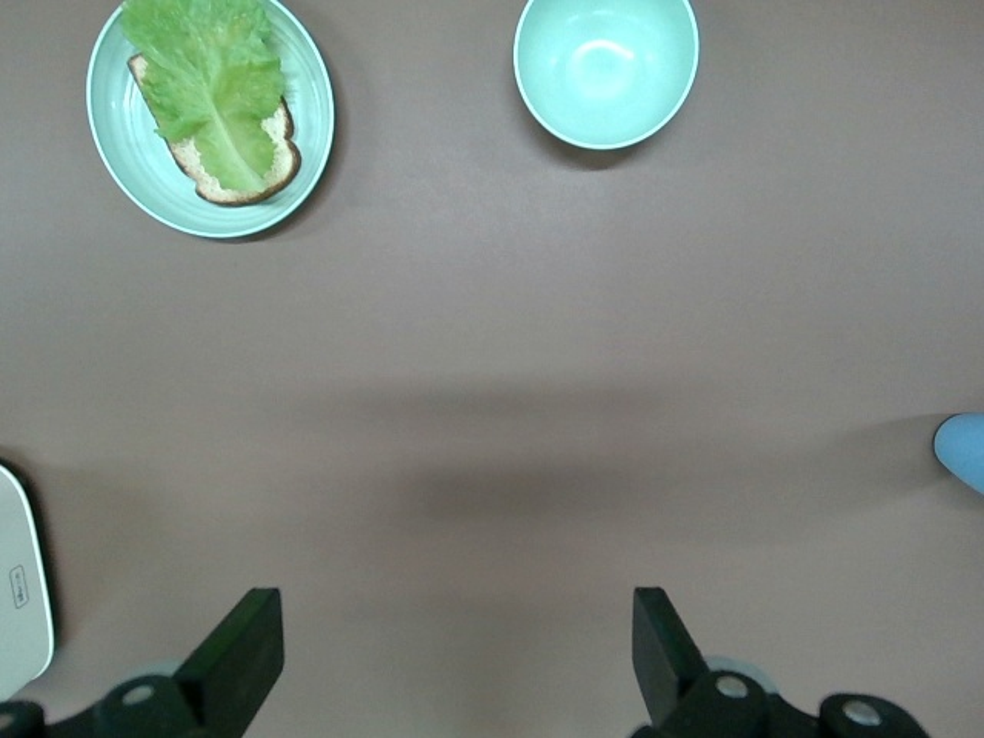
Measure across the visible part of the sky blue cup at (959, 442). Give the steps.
Actual size: about 5.6 cm
Opposite edges: (959, 415), (959, 478)
Apparent size = 478 - 415 = 63 px
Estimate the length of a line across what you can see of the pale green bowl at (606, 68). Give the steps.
Actual size: about 13.3 cm
Opposite edges: (515, 74), (695, 74)
Apparent size = 695 - 515 = 180 px
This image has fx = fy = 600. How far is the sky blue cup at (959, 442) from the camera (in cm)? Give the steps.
Depth = focal length * actual size / apparent size = 600 * 5.6 / 63 = 53.3 cm
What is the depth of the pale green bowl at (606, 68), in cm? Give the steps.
Depth = focal length * actual size / apparent size = 600 * 13.3 / 180 = 44.3 cm
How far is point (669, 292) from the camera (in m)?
0.516
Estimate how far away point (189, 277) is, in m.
0.523
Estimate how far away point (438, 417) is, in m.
0.542
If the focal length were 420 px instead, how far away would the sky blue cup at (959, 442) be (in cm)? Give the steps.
Depth = focal length * actual size / apparent size = 420 * 5.6 / 63 = 37.3 cm
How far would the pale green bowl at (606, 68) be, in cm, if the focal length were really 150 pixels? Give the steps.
Depth = focal length * actual size / apparent size = 150 * 13.3 / 180 = 11.1 cm
